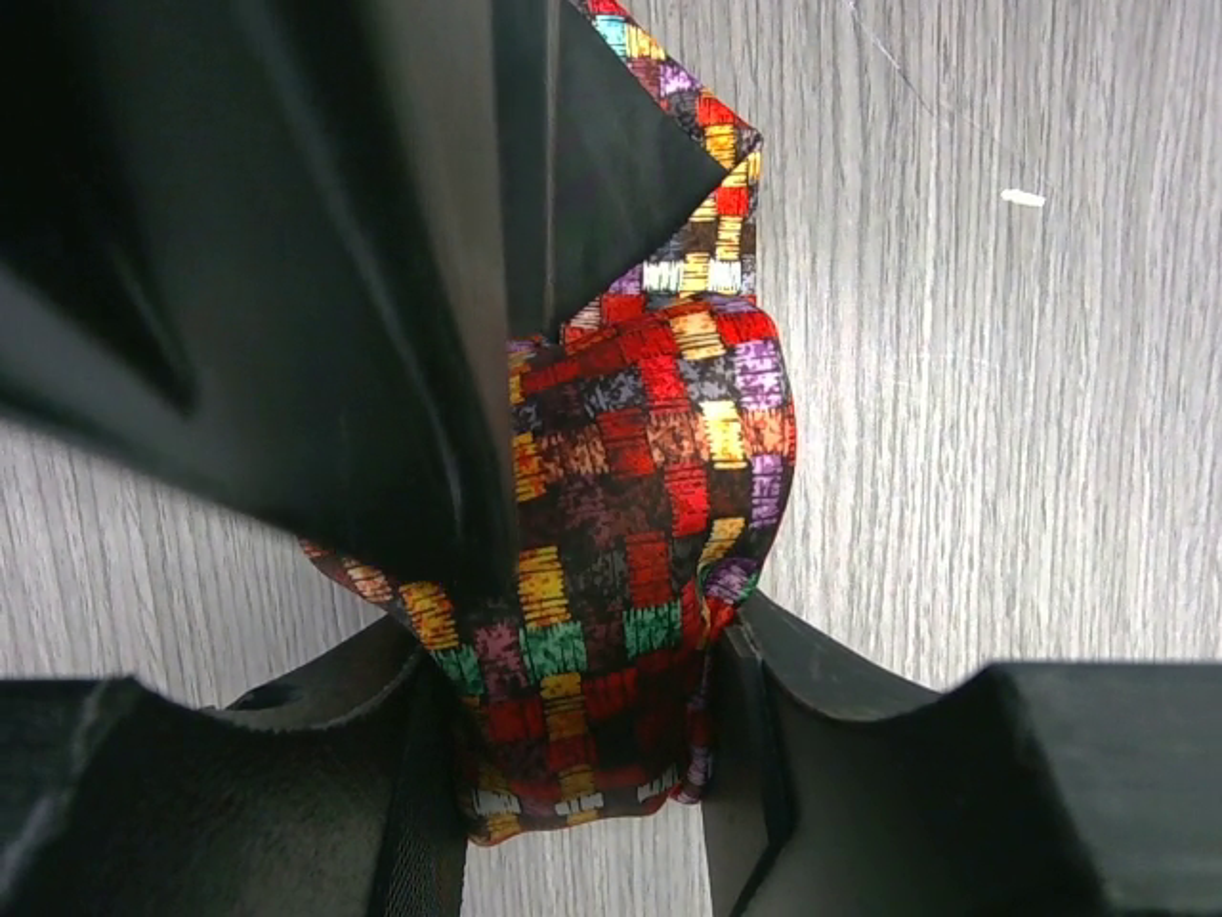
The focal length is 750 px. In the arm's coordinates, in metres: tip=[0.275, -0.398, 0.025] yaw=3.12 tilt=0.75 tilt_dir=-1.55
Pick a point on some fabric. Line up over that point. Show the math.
Fabric: pixel (655, 444)
Going straight down, the gripper lands at: (595, 554)
Error right in the picture ~ 0.009 m
Error up in the picture ~ 0.027 m
Picture right, in the arm's axes = (cos(yaw), sin(yaw)) = (cos(3.12), sin(3.12)) = (-1.000, 0.022)
Picture up, in the arm's axes = (-sin(yaw), cos(yaw)) = (-0.022, -1.000)
Move = error right * picture right + error up * picture up = 0.009 * (-1.000, 0.022) + 0.027 * (-0.022, -1.000) = (-0.010, -0.027) m
Target = tip + move = (0.275, -0.398) + (-0.010, -0.027) = (0.265, -0.425) m
Distance to move = sqrt((-0.010)**2 + (-0.027)**2) = 0.029 m
Already lined up (within 0.02 m)? 0.029 >= 0.02, so no
